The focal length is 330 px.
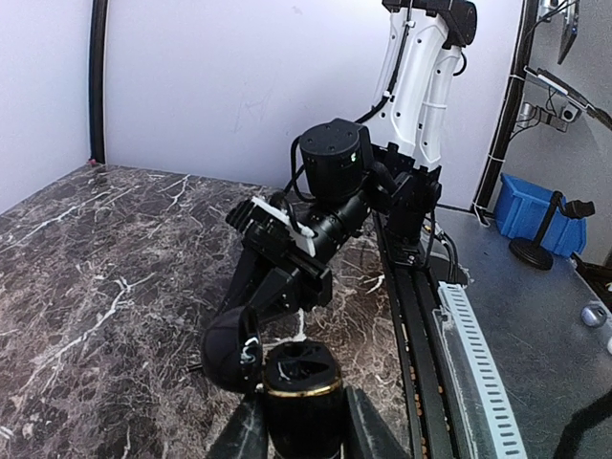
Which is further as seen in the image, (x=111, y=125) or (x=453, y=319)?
(x=111, y=125)

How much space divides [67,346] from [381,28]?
29.85 inches

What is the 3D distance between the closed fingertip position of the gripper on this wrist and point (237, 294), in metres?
0.21

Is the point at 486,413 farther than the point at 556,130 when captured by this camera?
No

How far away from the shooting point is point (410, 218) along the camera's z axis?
518 millimetres

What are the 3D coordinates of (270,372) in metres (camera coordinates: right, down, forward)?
(-0.007, 0.037, 0.081)

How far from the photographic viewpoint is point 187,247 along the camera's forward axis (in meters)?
0.47

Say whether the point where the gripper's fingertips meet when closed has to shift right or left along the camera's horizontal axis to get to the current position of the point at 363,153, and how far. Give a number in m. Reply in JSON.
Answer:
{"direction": "right", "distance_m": 0.062}

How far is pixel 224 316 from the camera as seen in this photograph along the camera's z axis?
0.323ft

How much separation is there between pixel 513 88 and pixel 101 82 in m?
1.01

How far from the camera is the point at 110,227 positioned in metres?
0.48

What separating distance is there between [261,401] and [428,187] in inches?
17.76

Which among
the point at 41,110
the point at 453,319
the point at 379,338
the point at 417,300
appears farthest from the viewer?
the point at 41,110

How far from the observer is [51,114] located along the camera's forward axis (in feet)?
1.86

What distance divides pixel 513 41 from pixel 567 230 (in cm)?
45.0

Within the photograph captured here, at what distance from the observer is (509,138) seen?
636mm

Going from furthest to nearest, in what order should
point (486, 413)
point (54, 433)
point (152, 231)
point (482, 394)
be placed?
point (152, 231) > point (482, 394) > point (486, 413) > point (54, 433)

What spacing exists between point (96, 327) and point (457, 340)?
0.42 meters

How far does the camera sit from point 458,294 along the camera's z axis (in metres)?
0.44

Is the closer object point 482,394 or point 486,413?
point 486,413

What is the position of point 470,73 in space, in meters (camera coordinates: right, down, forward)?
(0.386, -0.352, 0.604)

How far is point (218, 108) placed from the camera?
2.336 feet

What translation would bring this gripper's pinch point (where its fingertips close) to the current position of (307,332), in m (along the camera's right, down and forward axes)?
(0.008, 0.058, 0.260)

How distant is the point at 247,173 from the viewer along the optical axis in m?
0.78

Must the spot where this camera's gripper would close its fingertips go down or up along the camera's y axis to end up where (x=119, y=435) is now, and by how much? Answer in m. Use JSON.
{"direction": "down", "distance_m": 0.114}

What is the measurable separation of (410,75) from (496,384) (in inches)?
14.39

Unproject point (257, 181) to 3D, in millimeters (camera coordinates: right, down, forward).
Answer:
(-98, -121, 786)
